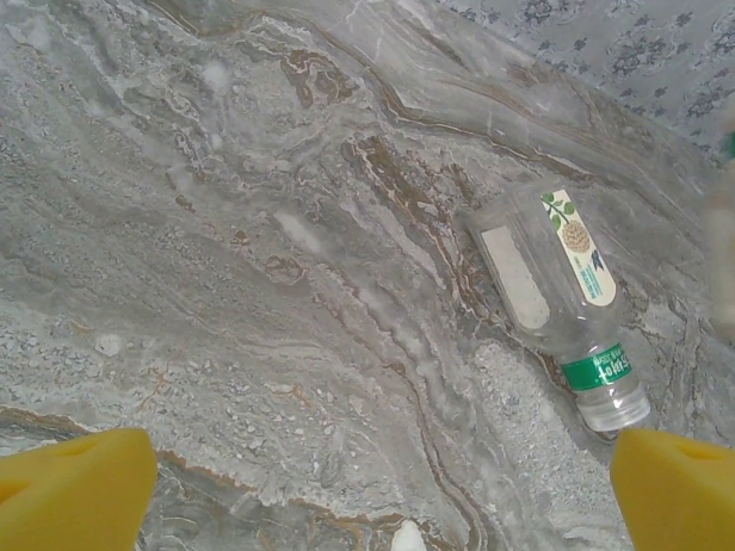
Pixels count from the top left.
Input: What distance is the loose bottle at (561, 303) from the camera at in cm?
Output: 27.6 cm.
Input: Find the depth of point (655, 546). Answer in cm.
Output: 7.9 cm.
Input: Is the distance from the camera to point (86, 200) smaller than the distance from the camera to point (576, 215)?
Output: Yes.
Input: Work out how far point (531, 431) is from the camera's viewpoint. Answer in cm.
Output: 29.7 cm.
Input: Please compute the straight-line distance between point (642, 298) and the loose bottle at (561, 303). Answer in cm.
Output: 16.4 cm.
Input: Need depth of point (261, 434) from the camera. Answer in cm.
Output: 23.0 cm.
